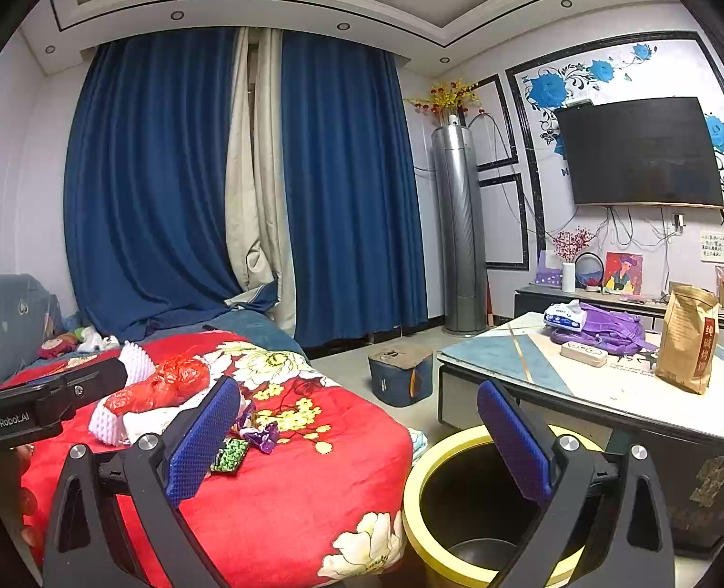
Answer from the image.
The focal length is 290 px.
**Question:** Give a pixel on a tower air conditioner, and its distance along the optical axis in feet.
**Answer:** x=461, y=225, 7ft

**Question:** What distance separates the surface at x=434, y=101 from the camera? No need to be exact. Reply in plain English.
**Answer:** Measured from the camera, the surface at x=434, y=101 is 8ft away.

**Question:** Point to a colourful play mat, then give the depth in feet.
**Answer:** The camera can't see the colourful play mat from here.

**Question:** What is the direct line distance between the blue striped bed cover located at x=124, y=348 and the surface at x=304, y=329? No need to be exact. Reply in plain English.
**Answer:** I don't see a blue striped bed cover.

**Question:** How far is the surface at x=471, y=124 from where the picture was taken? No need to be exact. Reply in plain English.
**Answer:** In this image, the depth of the surface at x=471, y=124 is roughly 8ft.

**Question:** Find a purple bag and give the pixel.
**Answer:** x=608, y=330

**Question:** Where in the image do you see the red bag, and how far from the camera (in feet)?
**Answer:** x=166, y=382, 1ft

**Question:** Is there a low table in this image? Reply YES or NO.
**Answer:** YES

